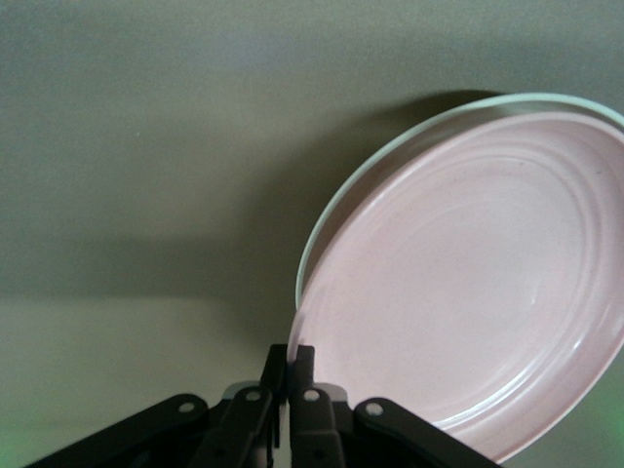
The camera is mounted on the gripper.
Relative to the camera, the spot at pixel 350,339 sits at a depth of 17.5 centimeters.
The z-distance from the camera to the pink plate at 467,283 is 18.2 centimeters.
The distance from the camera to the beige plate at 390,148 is 17.5 centimeters.
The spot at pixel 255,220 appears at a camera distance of 19.4 centimeters.
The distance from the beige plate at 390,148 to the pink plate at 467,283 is 7.4 centimeters.
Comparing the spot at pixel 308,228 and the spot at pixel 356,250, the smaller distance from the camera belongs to the spot at pixel 356,250.
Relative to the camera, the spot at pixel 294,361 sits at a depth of 14.7 centimeters.
